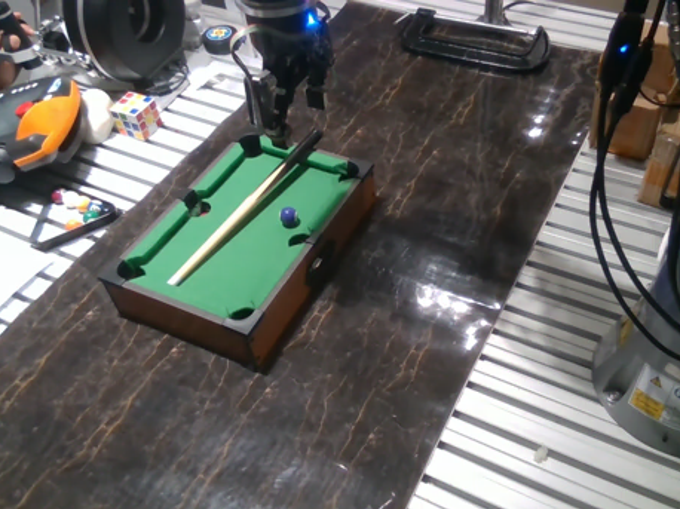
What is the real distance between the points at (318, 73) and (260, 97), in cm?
10.3
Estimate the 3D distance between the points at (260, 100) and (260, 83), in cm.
2.0
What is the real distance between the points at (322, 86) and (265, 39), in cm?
13.2
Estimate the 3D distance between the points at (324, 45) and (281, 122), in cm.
11.4
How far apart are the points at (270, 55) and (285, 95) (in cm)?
4.8
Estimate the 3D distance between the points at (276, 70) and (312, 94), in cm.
11.5
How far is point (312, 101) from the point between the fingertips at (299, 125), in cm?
4.4
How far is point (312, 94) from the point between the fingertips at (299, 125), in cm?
4.6
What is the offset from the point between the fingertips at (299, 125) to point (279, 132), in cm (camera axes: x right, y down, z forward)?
-1.6, 1.8, -4.7
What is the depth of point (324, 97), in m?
0.849
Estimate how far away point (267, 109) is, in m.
0.742
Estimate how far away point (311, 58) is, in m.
0.776
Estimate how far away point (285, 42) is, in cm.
71.5
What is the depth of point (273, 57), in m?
0.729
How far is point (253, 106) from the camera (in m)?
0.745
